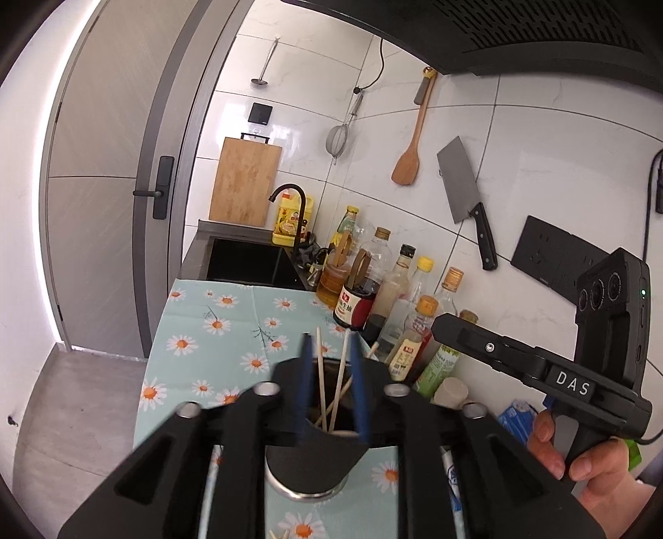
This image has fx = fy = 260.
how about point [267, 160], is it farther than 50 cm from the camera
yes
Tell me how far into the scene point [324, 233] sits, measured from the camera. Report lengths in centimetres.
108.6 cm
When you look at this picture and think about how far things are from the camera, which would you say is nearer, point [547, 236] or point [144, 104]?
point [547, 236]
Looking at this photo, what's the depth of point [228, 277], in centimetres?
105.2 cm
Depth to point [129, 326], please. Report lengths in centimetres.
106.9 cm
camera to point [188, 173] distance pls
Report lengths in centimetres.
89.5 cm
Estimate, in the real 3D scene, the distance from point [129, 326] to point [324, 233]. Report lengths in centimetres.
118.6 cm
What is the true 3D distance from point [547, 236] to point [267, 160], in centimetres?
101.4 cm
